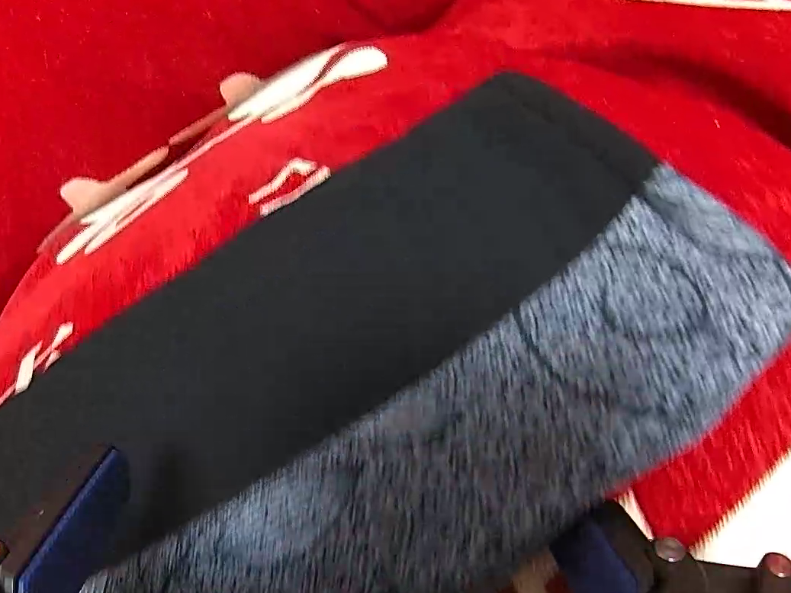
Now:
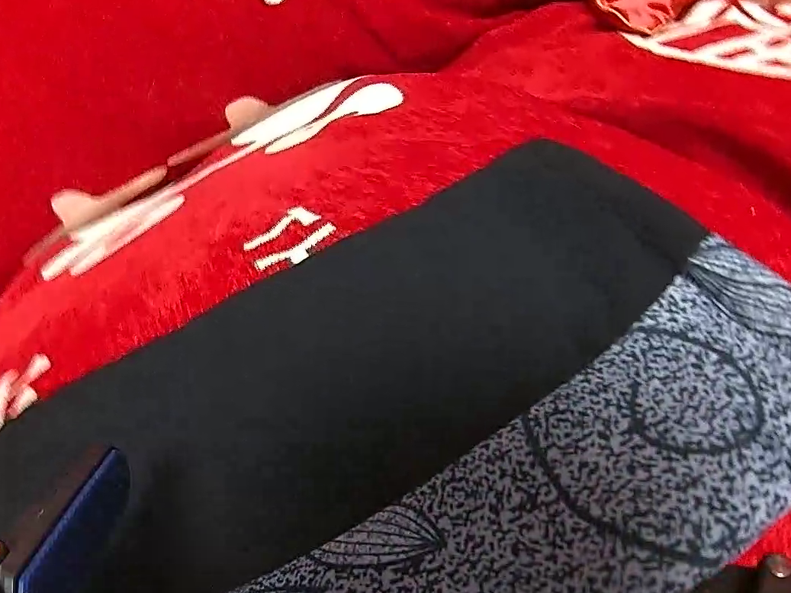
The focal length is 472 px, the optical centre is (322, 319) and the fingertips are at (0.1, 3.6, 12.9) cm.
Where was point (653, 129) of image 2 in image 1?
[621, 64]
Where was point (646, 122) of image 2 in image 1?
[614, 58]
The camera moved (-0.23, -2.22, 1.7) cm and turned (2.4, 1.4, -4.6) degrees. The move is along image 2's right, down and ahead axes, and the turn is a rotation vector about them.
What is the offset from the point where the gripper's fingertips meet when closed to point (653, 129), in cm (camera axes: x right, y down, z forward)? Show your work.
In image 1: (621, 64)
Lens distortion: too large to triangulate
Depth ≈ 21.5 cm
Right of the camera ≈ 20.0 cm
Down from the camera ≈ -11.5 cm
Offset = (right, down, depth) − fingertips = (20.0, -11.5, 21.5) − (0.1, 3.6, 12.9) = (19.9, -15.1, 8.6) cm
Between the fingers? no
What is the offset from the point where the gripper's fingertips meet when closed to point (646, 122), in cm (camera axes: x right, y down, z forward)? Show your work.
In image 1: (614, 58)
Lens distortion: too large to triangulate
Depth ≈ 21.8 cm
Right of the camera ≈ 19.8 cm
Down from the camera ≈ -12.1 cm
Offset = (right, down, depth) − fingertips = (19.8, -12.1, 21.8) − (0.1, 3.6, 12.9) = (19.7, -15.7, 8.9) cm
Between the fingers? no
